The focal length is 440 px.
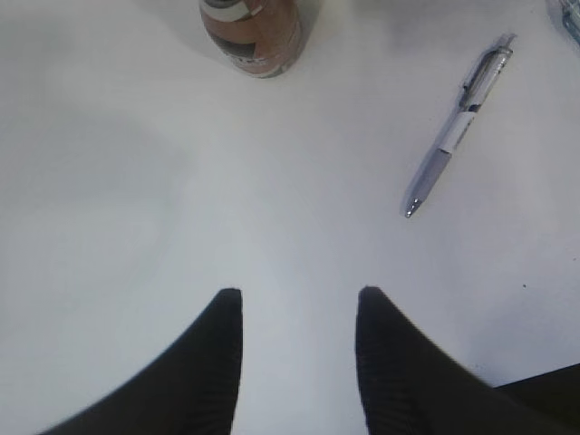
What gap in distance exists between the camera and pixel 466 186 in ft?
1.103

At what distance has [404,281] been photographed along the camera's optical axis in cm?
34.6

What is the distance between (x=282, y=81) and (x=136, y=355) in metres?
0.254

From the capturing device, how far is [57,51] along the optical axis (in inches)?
14.11

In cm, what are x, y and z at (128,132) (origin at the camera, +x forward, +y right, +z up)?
(35.8, -13.0, 5.6)

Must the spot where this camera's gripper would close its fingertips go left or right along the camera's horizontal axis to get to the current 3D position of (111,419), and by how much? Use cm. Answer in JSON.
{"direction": "left", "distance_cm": 2.8}

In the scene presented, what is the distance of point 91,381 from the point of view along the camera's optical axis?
0.381 metres

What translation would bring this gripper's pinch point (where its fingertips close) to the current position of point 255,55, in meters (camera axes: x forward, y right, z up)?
(0.155, -0.024, 0.122)

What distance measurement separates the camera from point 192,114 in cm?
35.2

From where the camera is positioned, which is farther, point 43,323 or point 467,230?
point 43,323

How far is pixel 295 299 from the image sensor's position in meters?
0.356

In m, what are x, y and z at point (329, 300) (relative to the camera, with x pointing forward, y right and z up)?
(0.354, 0.031, -0.078)

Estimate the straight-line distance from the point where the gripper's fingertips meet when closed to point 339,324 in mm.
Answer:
246

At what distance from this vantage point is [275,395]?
365mm

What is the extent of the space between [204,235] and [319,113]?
13.3 cm

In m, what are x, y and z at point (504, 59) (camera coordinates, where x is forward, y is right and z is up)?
(0.318, 0.151, 0.101)

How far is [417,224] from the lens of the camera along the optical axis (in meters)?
0.342

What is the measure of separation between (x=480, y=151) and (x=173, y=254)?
25.1cm

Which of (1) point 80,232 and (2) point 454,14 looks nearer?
(2) point 454,14

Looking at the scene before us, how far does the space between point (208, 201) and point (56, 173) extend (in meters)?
0.128

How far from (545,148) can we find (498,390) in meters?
0.187

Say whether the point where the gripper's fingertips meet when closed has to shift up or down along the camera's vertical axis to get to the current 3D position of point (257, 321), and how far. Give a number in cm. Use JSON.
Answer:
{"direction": "down", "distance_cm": 6.4}

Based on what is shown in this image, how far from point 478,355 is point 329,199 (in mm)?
166

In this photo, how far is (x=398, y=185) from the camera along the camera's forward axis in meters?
0.341
